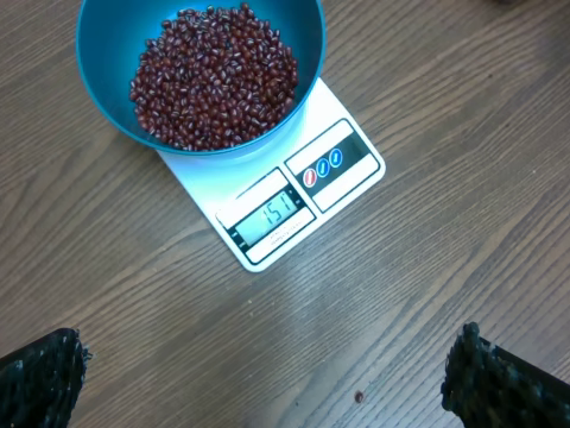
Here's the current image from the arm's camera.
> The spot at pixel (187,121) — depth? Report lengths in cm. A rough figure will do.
The camera is 29 cm from the spot at pixel (187,121).
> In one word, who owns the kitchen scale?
Unknown
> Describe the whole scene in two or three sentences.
A blue bowl holding many small dark red beans sits on a white digital scale, on a brown wood-grain surface. A single small reddish item lies apart on the surface, and two dark, textured gripper fingers reach in from the lower corners.
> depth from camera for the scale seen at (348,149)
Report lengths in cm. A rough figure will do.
The depth is 34 cm.
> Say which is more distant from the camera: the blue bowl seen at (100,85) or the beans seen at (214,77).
The beans is more distant.
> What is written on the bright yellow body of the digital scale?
The scale's body is white, not bright yellow.
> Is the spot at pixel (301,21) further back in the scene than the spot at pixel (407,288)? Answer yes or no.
no
